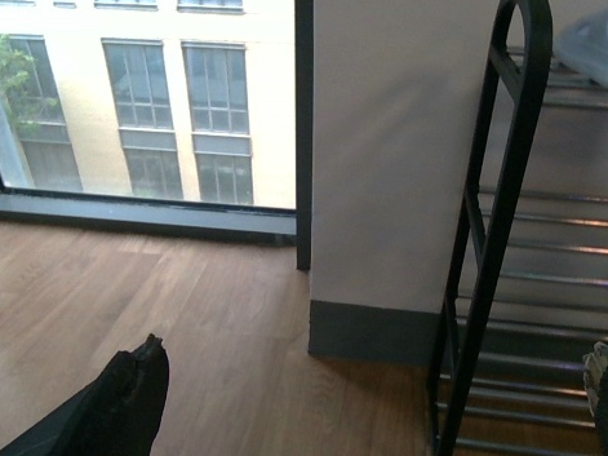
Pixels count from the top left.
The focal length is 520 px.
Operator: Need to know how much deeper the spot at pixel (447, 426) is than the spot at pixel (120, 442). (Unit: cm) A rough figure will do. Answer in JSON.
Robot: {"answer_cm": 44}
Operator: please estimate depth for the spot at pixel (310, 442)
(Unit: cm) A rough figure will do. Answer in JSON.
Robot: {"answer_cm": 68}
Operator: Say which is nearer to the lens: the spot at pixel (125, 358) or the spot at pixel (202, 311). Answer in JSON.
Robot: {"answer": "spot at pixel (125, 358)"}
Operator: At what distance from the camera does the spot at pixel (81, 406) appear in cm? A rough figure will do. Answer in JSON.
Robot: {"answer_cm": 8}
